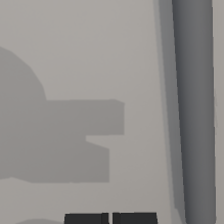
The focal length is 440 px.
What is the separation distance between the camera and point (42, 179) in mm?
142

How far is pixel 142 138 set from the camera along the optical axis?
0.442ft

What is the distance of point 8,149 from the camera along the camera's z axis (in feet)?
0.45

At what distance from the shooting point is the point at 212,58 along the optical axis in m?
0.11

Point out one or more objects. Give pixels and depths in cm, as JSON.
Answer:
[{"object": "pen", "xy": [194, 78], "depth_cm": 11.4}]
